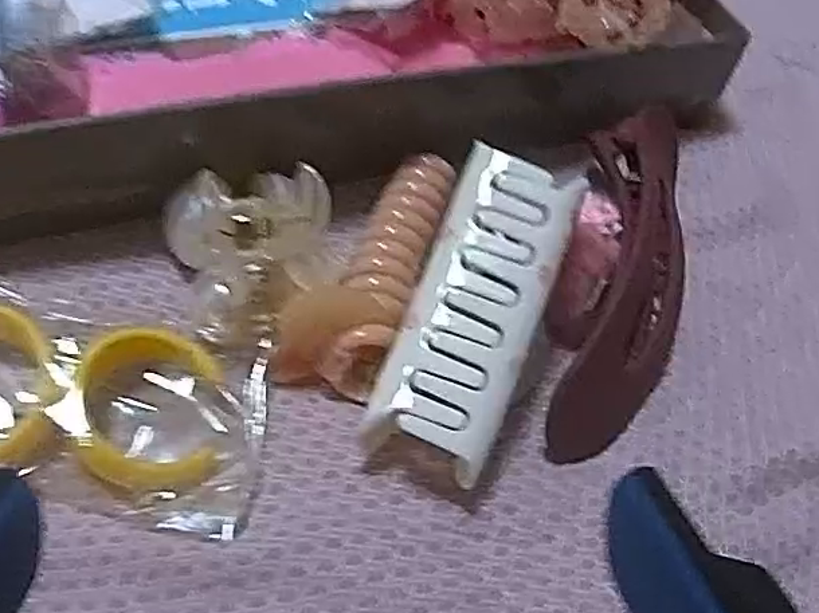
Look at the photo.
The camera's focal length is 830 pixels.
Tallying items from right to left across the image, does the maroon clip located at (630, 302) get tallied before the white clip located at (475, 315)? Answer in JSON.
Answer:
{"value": "yes"}
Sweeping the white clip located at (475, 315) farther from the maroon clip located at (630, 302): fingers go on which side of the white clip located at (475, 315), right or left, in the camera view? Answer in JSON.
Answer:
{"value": "right"}
